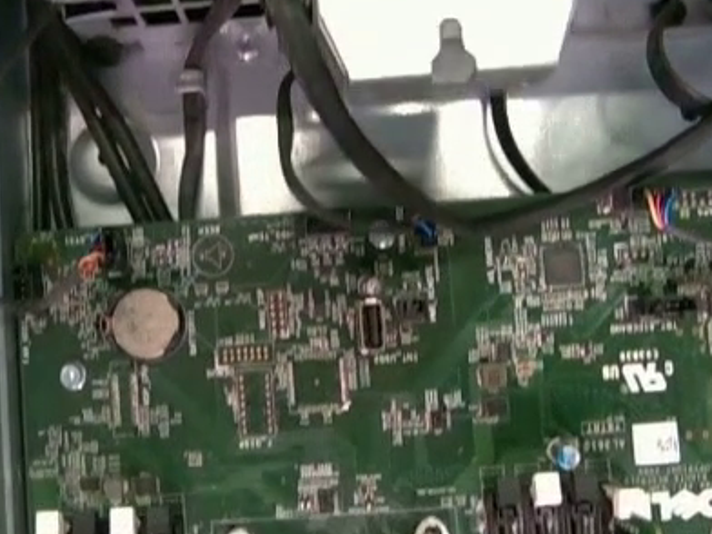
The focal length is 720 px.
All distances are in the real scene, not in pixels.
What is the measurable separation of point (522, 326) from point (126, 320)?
0.115 metres

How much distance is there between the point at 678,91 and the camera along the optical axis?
0.210 m

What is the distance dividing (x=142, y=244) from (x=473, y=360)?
10.3 centimetres

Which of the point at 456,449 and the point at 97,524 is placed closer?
the point at 97,524

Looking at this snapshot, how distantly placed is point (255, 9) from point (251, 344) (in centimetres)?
10.1

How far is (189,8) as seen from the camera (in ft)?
0.703

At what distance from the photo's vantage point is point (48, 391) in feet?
0.674

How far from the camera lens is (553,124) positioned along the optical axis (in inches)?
9.25

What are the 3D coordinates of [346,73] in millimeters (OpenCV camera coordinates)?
(-2, -36, 137)

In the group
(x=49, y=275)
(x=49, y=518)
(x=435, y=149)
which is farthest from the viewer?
(x=435, y=149)

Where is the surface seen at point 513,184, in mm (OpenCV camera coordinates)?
(49, -26, 232)

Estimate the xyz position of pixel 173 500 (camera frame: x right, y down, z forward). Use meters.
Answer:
(-0.053, 0.068, 0.204)

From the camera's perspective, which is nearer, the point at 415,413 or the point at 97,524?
the point at 97,524

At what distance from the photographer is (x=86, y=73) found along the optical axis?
0.724ft

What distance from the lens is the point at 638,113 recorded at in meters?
0.237

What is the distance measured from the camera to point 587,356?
21.5 cm

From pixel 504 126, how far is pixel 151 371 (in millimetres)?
129

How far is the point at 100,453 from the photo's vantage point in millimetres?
204

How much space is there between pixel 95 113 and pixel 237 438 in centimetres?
11.0

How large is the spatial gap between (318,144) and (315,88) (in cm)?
8.4

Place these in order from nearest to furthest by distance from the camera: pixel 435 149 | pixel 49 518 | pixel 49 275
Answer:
pixel 49 518, pixel 49 275, pixel 435 149

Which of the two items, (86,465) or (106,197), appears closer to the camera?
(86,465)

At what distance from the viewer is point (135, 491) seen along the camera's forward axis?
204 mm
